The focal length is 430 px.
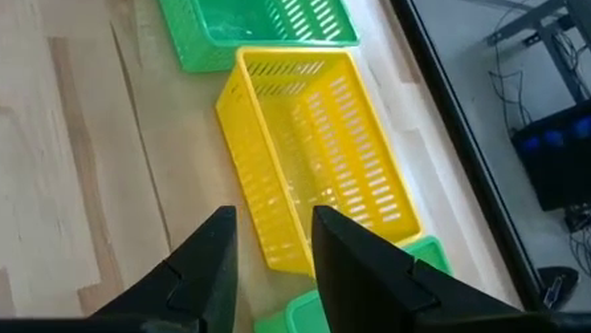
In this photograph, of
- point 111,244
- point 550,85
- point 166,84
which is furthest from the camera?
point 550,85

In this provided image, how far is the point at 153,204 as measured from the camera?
25.9 centimetres

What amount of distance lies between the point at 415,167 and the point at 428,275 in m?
0.384

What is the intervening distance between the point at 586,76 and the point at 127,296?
333.5 centimetres

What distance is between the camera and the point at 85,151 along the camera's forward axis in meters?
0.243

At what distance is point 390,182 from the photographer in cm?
33.0

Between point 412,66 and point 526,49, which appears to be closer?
point 412,66

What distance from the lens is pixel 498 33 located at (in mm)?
2977

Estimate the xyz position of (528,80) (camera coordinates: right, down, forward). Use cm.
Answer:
(148.7, -55.9, 294.6)

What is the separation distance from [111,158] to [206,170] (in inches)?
2.55

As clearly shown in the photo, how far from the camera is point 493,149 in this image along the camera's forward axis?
8.043 ft

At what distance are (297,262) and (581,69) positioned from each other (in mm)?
3188

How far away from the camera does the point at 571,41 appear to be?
2.919 m

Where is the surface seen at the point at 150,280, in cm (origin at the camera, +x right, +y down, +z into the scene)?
(-2.3, 1.8, 6.6)

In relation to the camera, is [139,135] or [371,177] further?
[371,177]

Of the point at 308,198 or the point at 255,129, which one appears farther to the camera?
the point at 308,198

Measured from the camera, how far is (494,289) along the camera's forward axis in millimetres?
453

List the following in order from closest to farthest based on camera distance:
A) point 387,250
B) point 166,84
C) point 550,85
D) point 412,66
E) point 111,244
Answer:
point 387,250
point 111,244
point 166,84
point 412,66
point 550,85

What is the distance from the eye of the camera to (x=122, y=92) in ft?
0.890

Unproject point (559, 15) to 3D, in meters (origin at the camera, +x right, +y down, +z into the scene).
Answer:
(1.631, -0.942, 2.846)

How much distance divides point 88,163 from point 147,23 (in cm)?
12.1

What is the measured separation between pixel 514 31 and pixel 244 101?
3.164 m

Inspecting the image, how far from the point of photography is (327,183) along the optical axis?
1.163 feet
